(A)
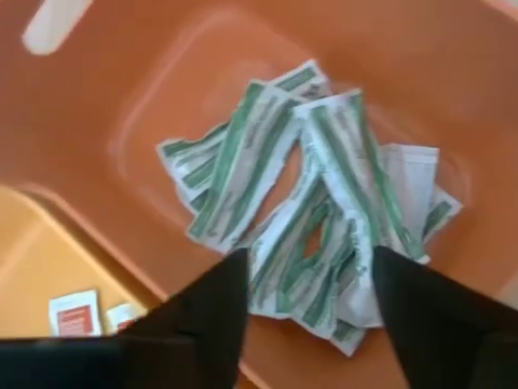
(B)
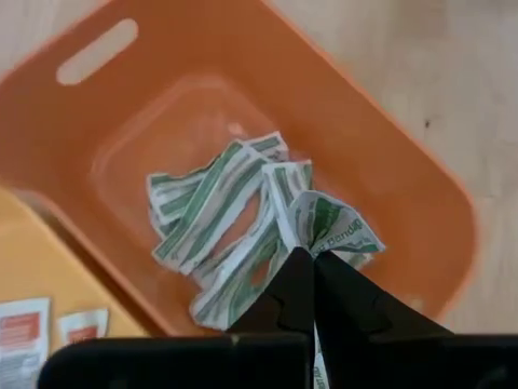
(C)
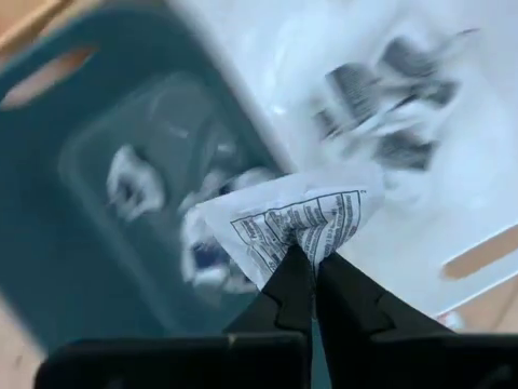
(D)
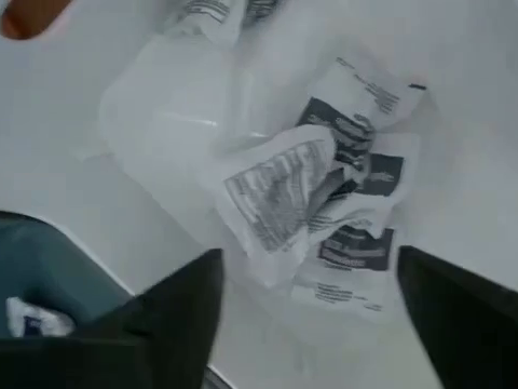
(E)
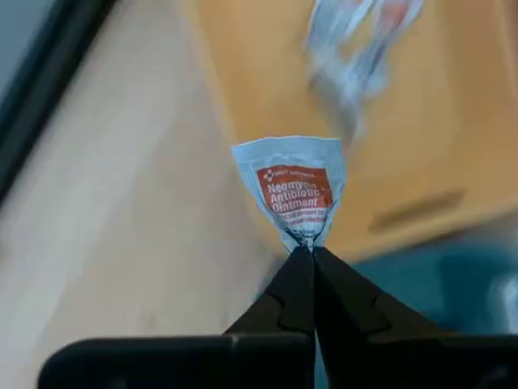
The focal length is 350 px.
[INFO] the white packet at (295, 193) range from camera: 10.5 centimeters
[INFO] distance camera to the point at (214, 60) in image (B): 22.3 centimeters
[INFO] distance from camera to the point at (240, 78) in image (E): 21.3 centimeters
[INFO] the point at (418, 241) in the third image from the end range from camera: 22.2 centimeters
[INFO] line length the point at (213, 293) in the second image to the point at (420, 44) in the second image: 21.8 centimeters
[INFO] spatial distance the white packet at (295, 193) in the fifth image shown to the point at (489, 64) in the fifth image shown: 14.5 centimeters
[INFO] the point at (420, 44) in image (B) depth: 24.2 centimeters
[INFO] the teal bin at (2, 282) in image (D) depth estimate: 19.6 centimeters
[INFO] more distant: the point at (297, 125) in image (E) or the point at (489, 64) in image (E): the point at (297, 125) in image (E)
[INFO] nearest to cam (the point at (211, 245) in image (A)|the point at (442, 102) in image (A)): the point at (442, 102) in image (A)
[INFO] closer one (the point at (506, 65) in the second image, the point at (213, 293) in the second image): the point at (213, 293) in the second image
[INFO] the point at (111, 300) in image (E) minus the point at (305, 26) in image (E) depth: 4.3 centimeters
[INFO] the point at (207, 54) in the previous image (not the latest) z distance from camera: 14.9 centimeters
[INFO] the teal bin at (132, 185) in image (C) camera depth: 23.0 centimeters
